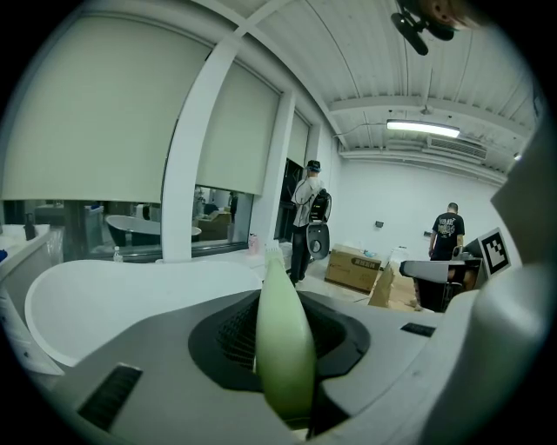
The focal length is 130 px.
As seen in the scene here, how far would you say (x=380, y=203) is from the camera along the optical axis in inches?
101.21

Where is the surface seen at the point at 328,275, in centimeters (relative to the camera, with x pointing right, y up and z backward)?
(77.8, -80.2, -189.2)

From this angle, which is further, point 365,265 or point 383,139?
point 383,139

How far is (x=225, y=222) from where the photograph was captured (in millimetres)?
1443

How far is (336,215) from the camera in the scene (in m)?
3.17

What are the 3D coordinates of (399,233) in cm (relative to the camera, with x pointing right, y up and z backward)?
(270.3, -22.3, -234.0)

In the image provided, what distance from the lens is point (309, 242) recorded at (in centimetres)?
151.1

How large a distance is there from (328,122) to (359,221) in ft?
7.43

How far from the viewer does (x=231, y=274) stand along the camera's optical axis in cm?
100.1

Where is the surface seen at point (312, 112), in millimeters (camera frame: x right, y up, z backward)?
(535, 1719, -1647)

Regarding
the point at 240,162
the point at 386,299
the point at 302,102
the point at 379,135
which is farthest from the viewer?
the point at 379,135

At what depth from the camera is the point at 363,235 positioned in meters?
2.80

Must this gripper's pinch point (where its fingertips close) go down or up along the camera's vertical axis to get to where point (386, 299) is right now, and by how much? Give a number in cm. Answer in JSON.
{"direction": "down", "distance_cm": 59.1}

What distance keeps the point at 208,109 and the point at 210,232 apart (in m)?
1.14

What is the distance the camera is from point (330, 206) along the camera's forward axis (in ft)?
5.06

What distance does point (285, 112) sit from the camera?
1.32 meters

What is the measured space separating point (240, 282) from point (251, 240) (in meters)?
0.54

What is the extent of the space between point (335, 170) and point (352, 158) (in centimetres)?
66.5

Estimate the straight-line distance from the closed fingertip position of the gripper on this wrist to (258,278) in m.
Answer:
0.87

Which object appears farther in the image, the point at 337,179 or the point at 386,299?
the point at 337,179

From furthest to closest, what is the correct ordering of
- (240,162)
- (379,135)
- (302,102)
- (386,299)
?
(379,135)
(302,102)
(240,162)
(386,299)

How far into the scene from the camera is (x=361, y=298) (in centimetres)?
150.7

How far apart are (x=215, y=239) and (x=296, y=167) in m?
1.67

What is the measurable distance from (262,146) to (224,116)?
518 mm

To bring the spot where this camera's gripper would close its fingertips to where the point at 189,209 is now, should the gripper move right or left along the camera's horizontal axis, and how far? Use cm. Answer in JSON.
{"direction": "left", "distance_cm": 63.9}

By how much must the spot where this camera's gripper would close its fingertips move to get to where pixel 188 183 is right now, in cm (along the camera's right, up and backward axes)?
(-62.7, 32.8, -67.8)

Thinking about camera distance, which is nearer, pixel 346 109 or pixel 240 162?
pixel 240 162
